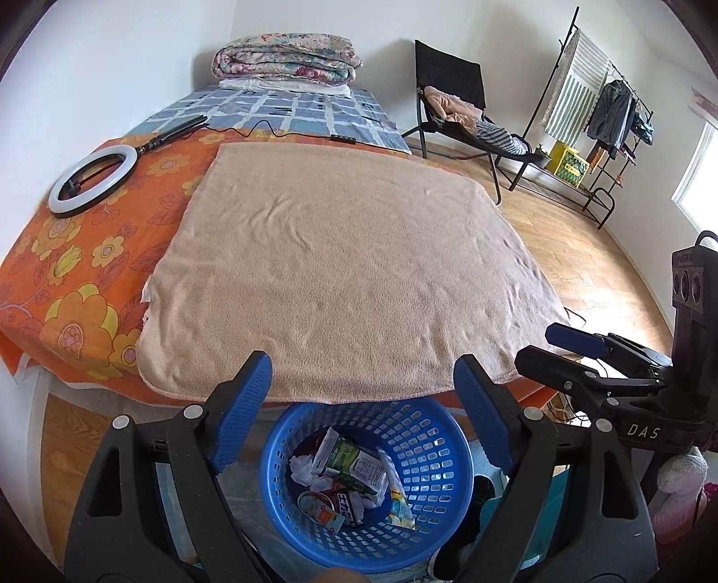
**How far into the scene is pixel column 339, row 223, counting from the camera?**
16.0 in

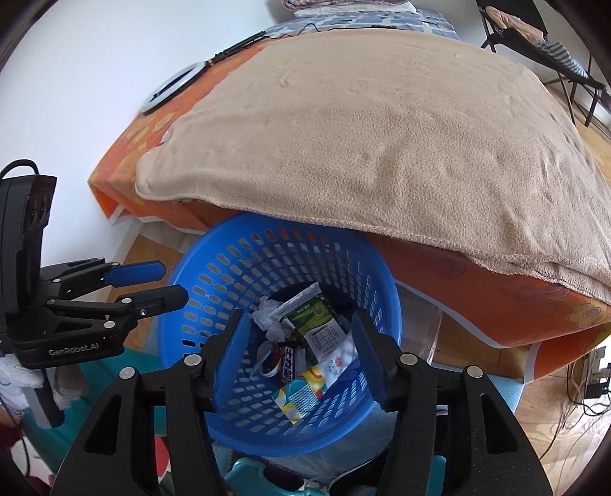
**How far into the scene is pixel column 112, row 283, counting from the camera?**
6.0 in

